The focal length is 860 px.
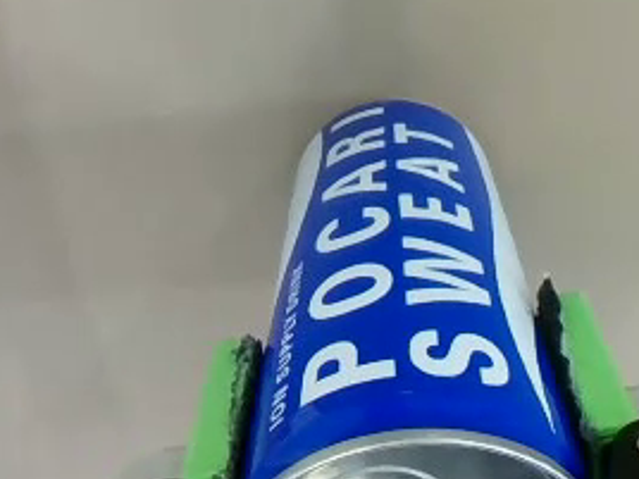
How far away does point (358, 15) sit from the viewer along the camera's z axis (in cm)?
21.3

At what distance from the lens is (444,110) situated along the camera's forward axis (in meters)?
0.222

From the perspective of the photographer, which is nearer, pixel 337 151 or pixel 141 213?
pixel 337 151

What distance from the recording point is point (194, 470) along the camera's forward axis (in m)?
0.117

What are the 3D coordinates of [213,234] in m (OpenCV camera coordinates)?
(-0.030, -0.001, 0.246)

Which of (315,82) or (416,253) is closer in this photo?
(416,253)

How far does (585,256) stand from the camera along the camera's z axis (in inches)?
9.47

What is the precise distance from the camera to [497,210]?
171mm

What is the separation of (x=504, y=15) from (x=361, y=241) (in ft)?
0.302

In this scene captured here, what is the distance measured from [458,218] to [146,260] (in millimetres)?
122

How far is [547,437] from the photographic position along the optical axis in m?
0.109

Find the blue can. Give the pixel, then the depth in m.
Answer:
[406, 330], 0.123 m

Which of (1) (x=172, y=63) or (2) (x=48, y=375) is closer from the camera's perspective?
(1) (x=172, y=63)

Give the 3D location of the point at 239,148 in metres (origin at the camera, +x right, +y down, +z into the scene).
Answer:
(-0.022, -0.024, 0.233)

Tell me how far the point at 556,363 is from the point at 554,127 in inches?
4.23

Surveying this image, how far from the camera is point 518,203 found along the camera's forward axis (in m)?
0.234

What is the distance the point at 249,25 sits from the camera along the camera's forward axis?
0.709 ft

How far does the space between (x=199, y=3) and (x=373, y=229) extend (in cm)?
9.5
